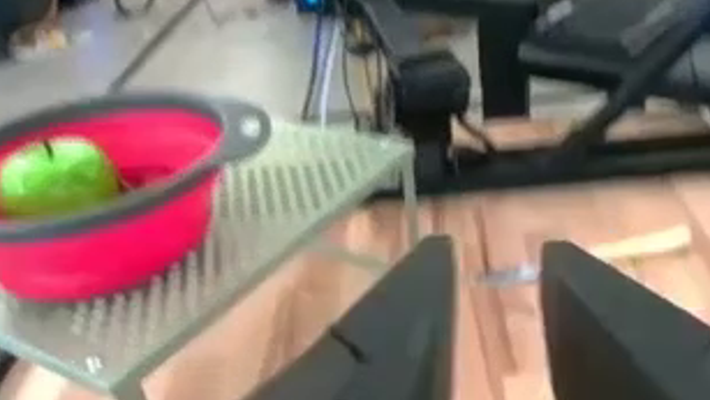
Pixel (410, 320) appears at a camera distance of 7.9 centimetres.
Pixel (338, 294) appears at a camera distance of 57.6 centimetres.
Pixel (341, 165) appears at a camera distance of 50.3 centimetres.
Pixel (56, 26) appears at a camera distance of 333.9 centimetres.
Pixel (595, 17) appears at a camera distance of 76.1 centimetres.
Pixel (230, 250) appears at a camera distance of 44.1 centimetres.
